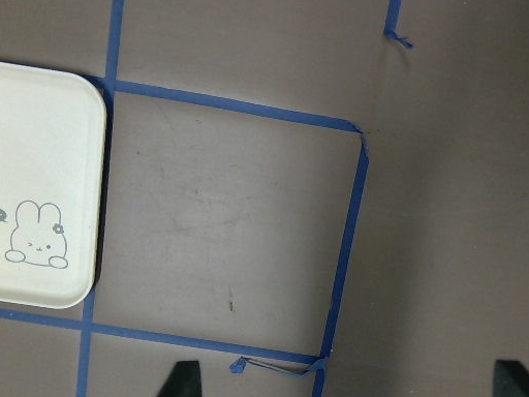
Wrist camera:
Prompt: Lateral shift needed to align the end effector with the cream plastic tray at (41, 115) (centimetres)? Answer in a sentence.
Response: Seen from the wrist camera, the cream plastic tray at (41, 115) is offset from the fingertips by 26.4 centimetres to the left.

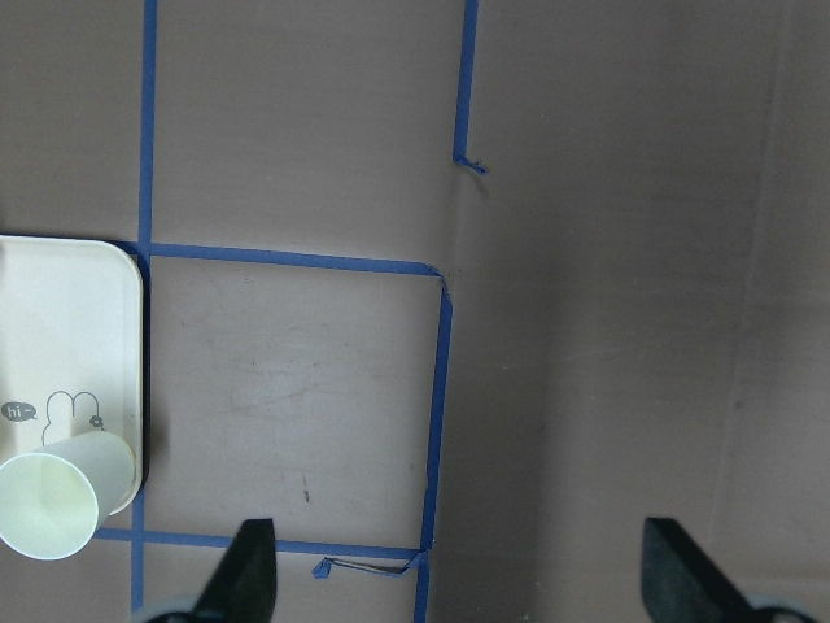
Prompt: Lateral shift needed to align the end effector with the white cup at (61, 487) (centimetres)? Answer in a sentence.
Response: Seen from the wrist camera, the white cup at (61, 487) is offset from the fingertips by 30.0 centimetres to the left.

